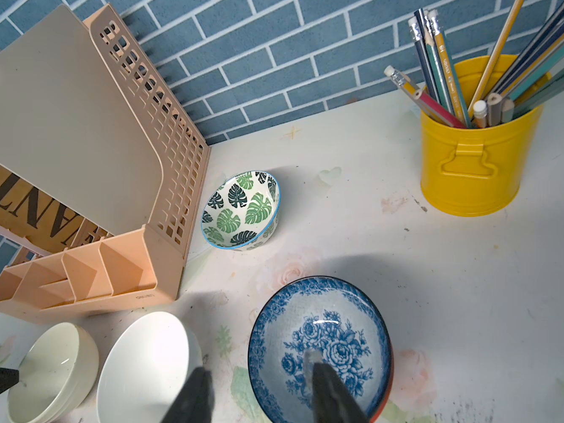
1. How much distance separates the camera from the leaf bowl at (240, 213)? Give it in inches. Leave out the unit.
17.7
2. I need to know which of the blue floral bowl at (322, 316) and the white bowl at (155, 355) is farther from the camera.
white bowl
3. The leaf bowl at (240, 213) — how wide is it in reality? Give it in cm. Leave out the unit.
10.8
